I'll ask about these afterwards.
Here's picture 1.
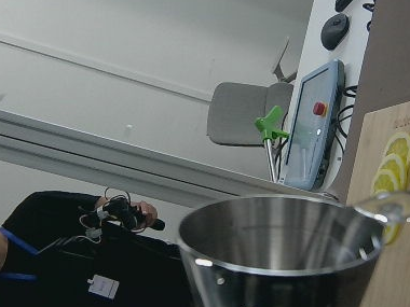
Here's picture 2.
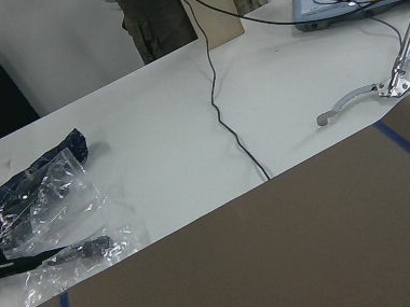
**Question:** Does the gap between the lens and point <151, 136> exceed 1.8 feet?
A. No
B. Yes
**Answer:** B. Yes

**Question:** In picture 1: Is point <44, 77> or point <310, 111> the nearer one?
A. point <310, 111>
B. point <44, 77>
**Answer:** A. point <310, 111>

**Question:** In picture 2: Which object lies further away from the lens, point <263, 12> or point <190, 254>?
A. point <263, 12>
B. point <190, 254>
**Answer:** A. point <263, 12>

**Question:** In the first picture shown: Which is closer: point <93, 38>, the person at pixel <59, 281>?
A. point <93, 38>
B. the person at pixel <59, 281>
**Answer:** B. the person at pixel <59, 281>

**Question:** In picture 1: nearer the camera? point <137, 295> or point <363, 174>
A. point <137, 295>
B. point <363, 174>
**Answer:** B. point <363, 174>

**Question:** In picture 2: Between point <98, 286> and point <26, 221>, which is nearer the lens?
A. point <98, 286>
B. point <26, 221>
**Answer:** A. point <98, 286>

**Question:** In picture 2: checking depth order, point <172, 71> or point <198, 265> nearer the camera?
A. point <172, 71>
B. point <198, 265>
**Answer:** B. point <198, 265>

